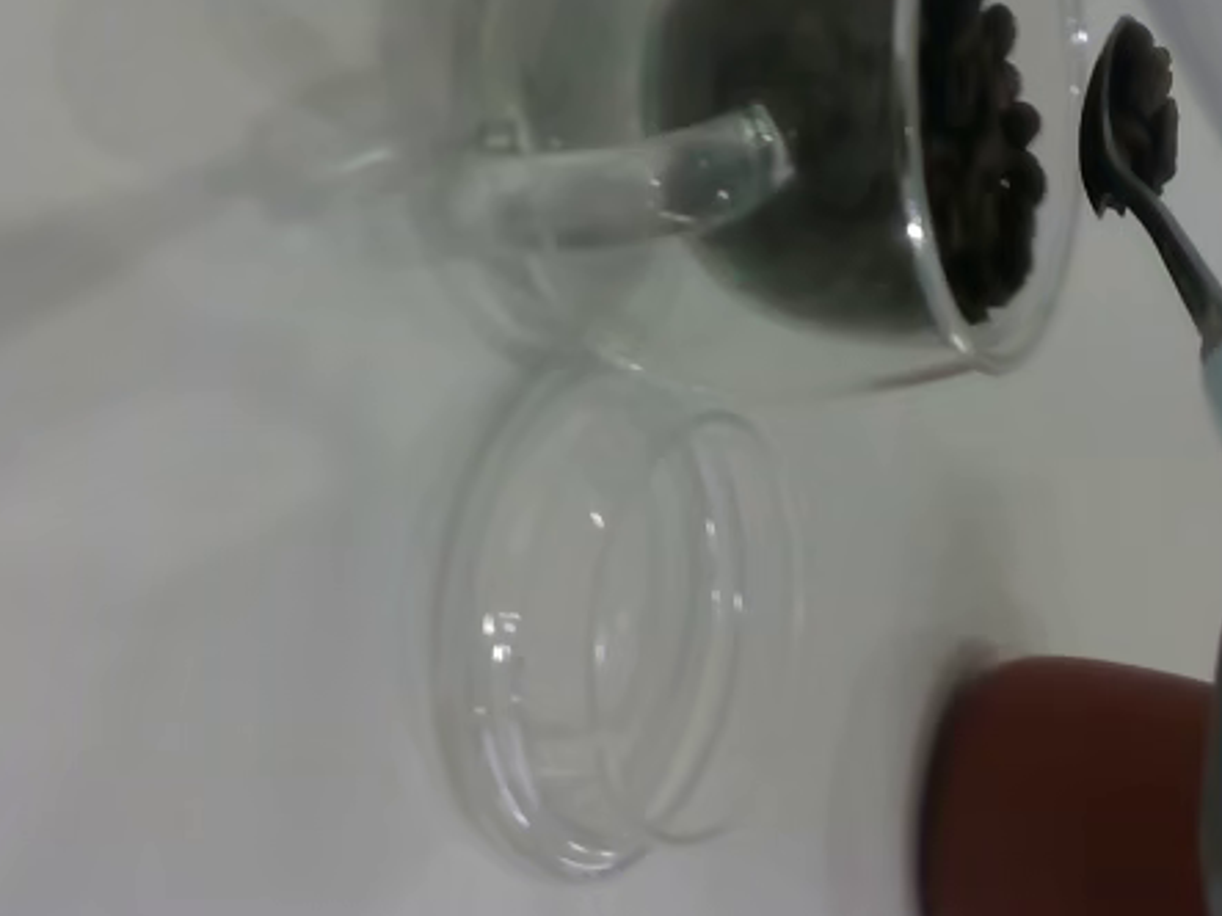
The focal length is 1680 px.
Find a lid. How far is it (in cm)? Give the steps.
Location: (619, 586)
Edge pixels: (565, 878), (663, 389)
Apparent span = sqrt((663 - 565)^2 + (878 - 389)^2) = 499 px
Actual span ≈ 9.0 cm
Depth = focal length * actual span / apparent span = 1680 * 9.0 / 499 = 30.3 cm
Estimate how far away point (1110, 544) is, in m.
0.618
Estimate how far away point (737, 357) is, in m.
0.348
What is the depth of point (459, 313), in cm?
26.5
